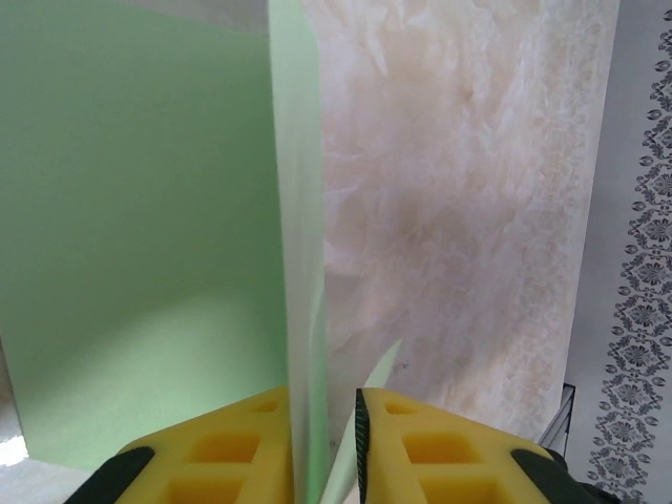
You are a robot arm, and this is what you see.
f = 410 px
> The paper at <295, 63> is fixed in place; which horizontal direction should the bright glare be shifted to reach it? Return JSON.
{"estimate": "right"}
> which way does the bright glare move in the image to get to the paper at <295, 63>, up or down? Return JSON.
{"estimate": "up"}
